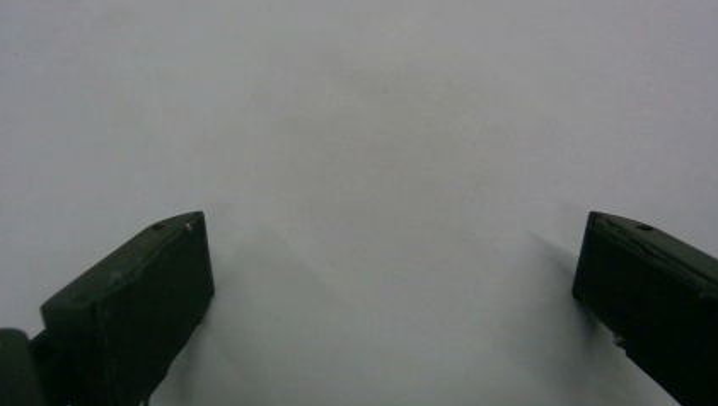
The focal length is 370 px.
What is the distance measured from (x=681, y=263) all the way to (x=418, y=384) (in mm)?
57

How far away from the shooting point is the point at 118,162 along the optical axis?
0.372 ft

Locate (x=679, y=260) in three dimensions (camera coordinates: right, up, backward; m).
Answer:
(0.054, -0.010, -0.062)

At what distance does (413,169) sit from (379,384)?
5.9 cm

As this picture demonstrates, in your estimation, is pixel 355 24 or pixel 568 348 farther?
pixel 355 24

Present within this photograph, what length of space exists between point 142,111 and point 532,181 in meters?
0.126

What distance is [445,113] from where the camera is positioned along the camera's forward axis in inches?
4.75

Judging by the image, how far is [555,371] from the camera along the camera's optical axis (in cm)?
8.7

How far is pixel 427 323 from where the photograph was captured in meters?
0.092

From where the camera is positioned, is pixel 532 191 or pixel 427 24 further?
pixel 427 24

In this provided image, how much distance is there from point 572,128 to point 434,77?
48mm

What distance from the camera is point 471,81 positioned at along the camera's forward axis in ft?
0.415

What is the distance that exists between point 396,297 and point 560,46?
11.0 centimetres

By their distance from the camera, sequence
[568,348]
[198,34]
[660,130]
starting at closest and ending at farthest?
1. [568,348]
2. [660,130]
3. [198,34]

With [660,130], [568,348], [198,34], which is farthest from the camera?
[198,34]

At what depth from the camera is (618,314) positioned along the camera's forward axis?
2.86 inches

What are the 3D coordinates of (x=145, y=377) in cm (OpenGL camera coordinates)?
(-3.6, -3.0, -6.3)

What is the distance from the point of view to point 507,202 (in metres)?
0.107

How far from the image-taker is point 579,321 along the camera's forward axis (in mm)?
91

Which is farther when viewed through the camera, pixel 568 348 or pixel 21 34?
pixel 21 34

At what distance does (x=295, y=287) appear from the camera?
96 mm

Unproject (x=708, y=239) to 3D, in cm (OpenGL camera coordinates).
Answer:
(9.6, -1.0, -10.1)

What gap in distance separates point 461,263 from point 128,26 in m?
0.148
